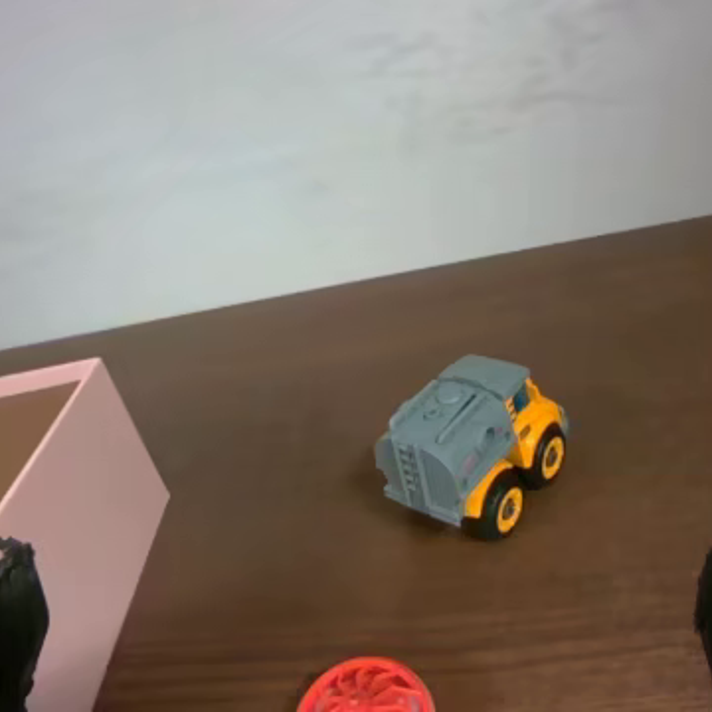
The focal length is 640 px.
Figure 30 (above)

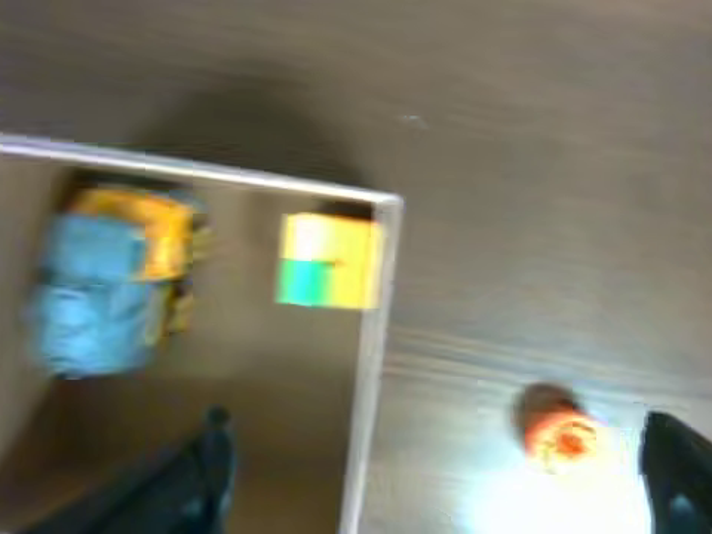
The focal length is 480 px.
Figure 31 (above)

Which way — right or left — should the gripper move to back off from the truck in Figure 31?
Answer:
right
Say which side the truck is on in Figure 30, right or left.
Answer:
right
